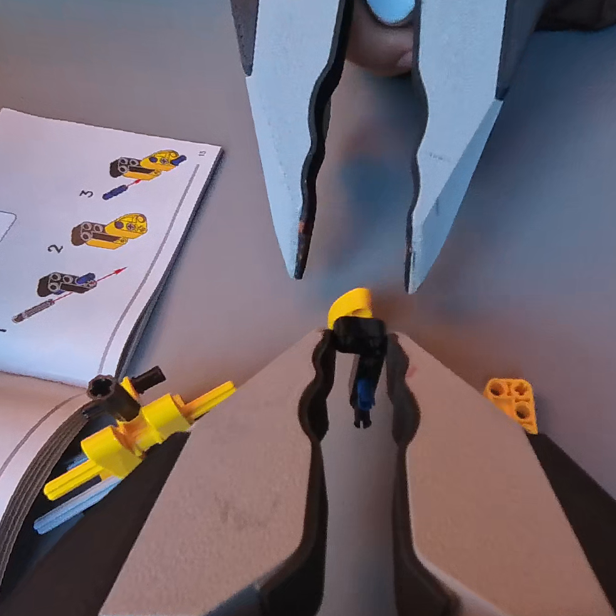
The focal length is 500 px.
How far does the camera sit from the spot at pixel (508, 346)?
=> 17.8 cm
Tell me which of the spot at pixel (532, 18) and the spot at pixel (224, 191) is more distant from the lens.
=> The spot at pixel (224, 191)
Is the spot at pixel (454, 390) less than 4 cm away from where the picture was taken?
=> No
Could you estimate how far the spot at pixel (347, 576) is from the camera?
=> 14.1 cm
